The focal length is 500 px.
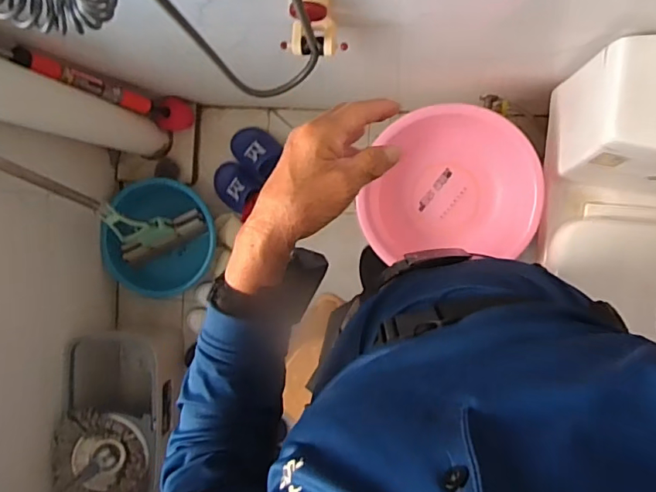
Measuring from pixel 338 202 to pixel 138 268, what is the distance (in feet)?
4.247

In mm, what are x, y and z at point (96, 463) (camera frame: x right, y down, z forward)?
(-602, 566, 1302)

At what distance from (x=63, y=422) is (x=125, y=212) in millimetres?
595

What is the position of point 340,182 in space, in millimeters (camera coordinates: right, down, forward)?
(10, -49, 382)

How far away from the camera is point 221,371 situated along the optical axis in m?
0.411

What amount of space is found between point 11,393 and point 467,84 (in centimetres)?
131.2

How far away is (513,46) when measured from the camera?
3.763ft

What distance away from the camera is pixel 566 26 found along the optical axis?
106.2 cm

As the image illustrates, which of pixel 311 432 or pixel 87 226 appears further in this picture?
pixel 87 226

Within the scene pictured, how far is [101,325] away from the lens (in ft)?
4.971

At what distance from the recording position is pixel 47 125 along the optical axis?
1.120 m

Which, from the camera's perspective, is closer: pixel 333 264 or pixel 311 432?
pixel 311 432

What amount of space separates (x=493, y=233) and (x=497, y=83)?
37.6 centimetres

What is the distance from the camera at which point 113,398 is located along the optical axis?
159.1 centimetres

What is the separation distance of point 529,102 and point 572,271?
0.428m

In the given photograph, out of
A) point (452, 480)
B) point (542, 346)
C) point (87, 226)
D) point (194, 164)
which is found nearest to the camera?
point (452, 480)

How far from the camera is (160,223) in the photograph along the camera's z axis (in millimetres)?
1478

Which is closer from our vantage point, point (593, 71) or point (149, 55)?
point (593, 71)

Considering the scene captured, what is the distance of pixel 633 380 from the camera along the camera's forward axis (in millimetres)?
233

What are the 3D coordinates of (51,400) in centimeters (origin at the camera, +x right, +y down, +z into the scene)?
(-72.1, 40.2, 130.7)

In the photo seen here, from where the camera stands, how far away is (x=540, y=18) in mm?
1082

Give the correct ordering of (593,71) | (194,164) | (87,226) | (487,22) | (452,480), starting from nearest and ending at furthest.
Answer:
(452,480) → (593,71) → (487,22) → (87,226) → (194,164)

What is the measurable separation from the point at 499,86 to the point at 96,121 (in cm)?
99.7
